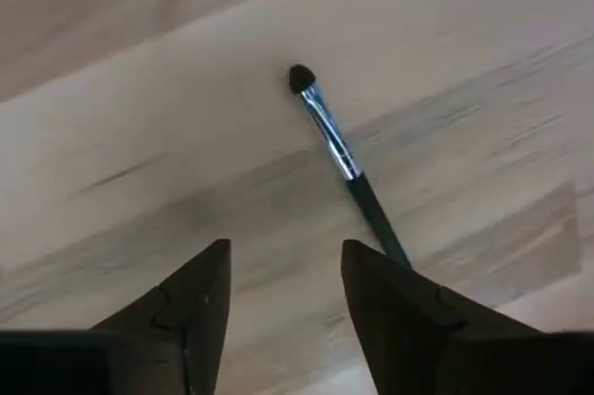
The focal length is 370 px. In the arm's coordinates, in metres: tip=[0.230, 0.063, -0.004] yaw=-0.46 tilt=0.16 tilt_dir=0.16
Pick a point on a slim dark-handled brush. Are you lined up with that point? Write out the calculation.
Slim dark-handled brush: at (337, 154)
Going straight down, the gripper lands at: (283, 245)
Offset right in the picture ≈ 0.015 m
Offset up in the picture ≈ 0.030 m
Picture right, in the arm's axes = (cos(yaw), sin(yaw)) = (cos(-0.46), sin(-0.46)) = (0.896, -0.444)
Picture up, in the arm's axes = (-sin(yaw), cos(yaw)) = (0.444, 0.896)
Move = offset right × picture right + offset up × picture up = 0.015 × (0.896, -0.444) + 0.030 × (0.444, 0.896) = (0.027, 0.020) m
Goal = tip + move = (0.230, 0.063) + (0.027, 0.020) = (0.257, 0.083) m
Length of the move = √(0.027² + 0.020²) = 0.034 m
Lined up (within 0.02 m)? 0.034 ≥ 0.02, so no
